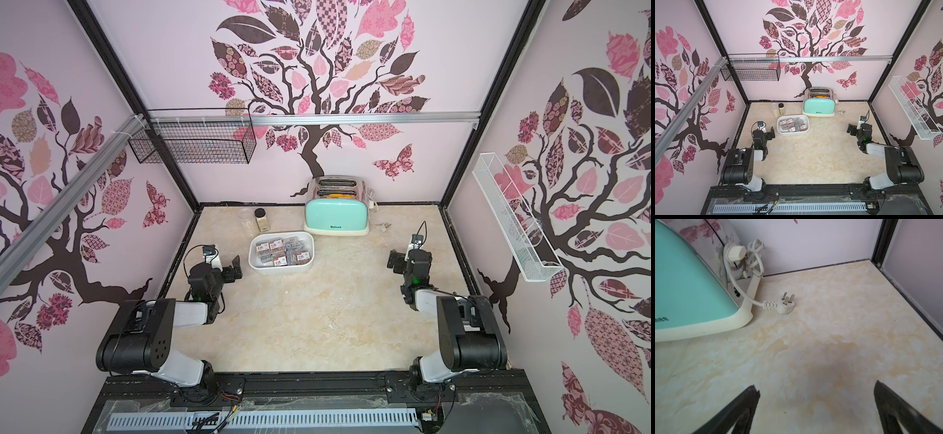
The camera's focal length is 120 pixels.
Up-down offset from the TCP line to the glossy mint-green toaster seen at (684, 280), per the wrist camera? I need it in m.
up: 0.062

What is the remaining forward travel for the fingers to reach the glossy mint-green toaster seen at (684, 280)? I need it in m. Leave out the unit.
0.113

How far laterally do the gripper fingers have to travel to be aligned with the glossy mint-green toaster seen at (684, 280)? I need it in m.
left: 0.186

